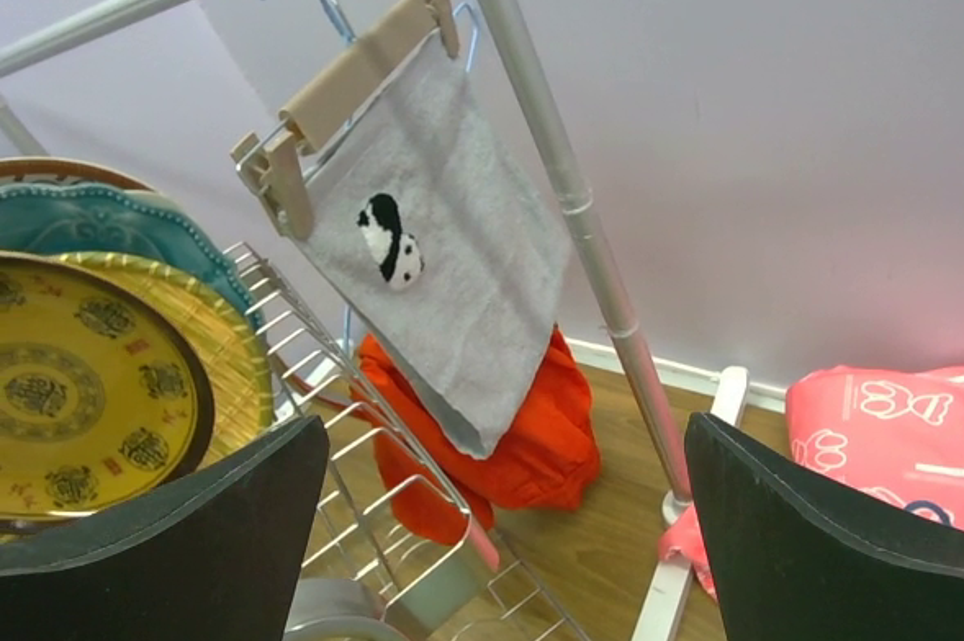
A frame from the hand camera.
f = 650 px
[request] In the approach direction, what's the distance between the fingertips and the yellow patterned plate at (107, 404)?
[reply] 14.0 centimeters
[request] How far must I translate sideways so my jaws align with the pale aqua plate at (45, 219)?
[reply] 26.5 centimeters to the left
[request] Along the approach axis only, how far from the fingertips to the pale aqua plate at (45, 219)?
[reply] 20.7 centimeters
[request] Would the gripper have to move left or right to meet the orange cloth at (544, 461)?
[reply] right
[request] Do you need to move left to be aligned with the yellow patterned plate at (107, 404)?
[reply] yep
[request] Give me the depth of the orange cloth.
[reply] 58.4 centimeters
